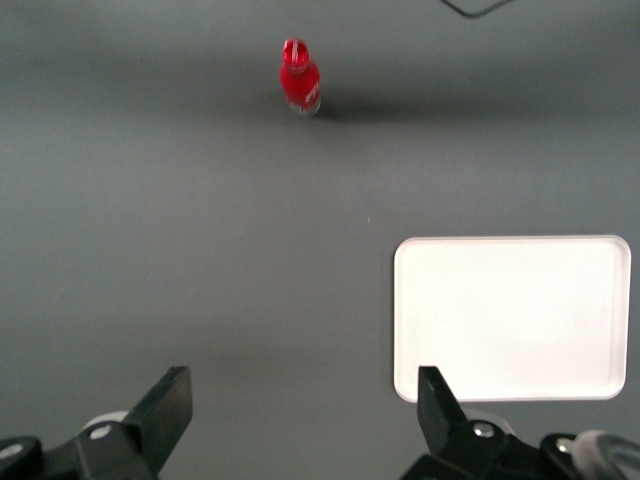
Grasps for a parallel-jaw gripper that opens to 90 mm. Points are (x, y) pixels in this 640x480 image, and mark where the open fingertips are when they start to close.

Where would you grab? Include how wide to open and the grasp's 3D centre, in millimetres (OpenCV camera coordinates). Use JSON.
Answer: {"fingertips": [[274, 75], [319, 67]], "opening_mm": 54, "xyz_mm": [-33, -202, 458]}

